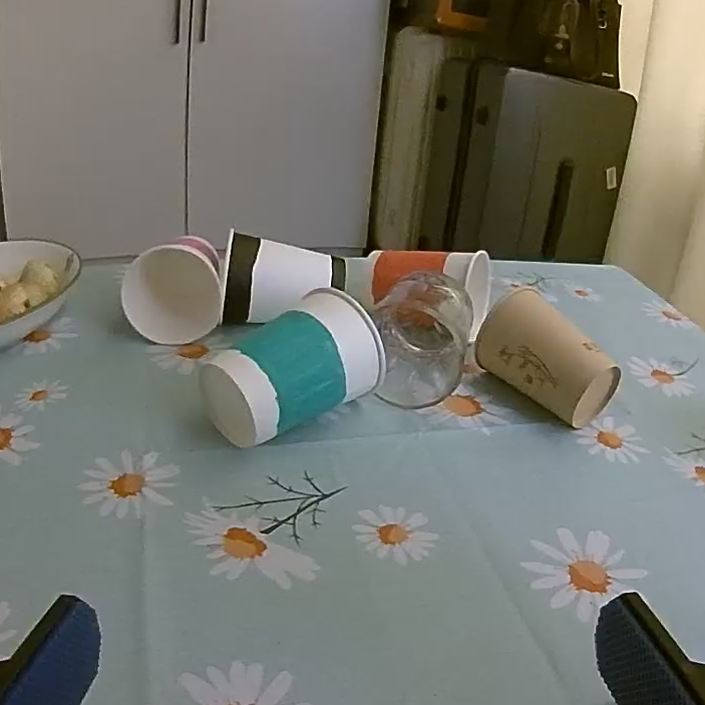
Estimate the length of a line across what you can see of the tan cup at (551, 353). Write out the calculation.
True span ≈ 5.9 cm
Edge pixels: (518, 391), (575, 326)
Apparent span = √((575 - 518)² + (391 - 326)²) = 86 px
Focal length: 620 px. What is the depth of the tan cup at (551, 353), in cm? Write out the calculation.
Distance from the camera = focal length × true span / apparent span = 620 × 5.9 / 86 = 42.5 cm
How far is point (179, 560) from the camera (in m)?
0.283
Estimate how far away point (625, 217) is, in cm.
123.3
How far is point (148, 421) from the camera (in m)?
0.368
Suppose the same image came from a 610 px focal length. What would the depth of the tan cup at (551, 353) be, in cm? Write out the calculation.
Distance from the camera = focal length × true span / apparent span = 610 × 5.9 / 86 = 41.8 cm
